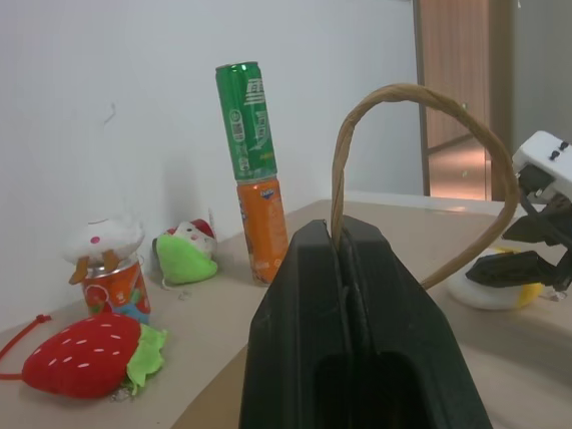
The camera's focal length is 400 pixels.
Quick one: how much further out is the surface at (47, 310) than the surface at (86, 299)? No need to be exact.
102 millimetres.

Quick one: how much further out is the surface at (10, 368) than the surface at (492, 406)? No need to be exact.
150 millimetres.

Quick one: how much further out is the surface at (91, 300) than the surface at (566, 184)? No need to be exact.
162 millimetres.

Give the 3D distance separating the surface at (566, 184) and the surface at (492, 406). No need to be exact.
166 millimetres.

